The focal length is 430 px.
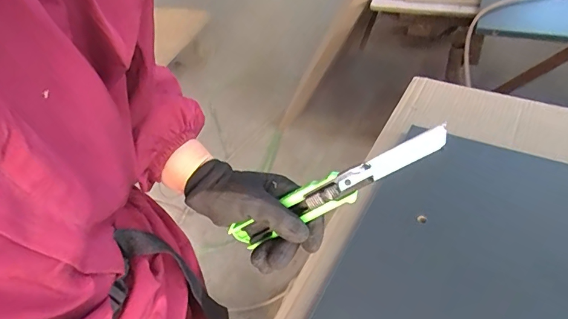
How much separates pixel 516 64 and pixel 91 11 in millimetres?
1088

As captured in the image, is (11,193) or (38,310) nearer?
(11,193)

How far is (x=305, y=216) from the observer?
388mm

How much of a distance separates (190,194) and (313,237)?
12.3 centimetres

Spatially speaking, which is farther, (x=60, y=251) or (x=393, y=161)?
(x=393, y=161)

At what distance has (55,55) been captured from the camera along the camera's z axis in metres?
0.202

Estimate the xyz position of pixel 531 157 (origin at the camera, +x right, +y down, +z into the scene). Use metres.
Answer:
(0.303, -0.002, 0.530)

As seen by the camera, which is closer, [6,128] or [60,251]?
[6,128]

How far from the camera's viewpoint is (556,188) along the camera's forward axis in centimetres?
51.7

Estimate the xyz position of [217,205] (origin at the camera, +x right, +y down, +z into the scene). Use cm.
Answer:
(-6.1, 4.2, 39.7)

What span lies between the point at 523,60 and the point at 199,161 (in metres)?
0.931

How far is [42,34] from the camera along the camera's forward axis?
19.4 cm

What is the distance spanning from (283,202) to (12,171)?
241mm

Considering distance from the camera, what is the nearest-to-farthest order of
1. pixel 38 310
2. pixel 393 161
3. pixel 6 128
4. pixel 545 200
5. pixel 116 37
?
pixel 6 128 → pixel 38 310 → pixel 116 37 → pixel 393 161 → pixel 545 200

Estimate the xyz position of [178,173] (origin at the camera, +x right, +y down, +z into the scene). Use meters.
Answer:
(-0.101, 0.013, 0.413)

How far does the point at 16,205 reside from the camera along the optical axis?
185mm

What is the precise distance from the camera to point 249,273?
56.39 inches

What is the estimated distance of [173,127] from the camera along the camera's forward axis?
0.405m

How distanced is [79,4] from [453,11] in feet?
3.658

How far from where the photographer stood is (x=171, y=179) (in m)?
0.418

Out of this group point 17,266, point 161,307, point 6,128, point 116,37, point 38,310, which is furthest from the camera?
point 161,307

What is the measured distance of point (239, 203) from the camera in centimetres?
37.6

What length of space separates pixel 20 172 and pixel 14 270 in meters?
0.043
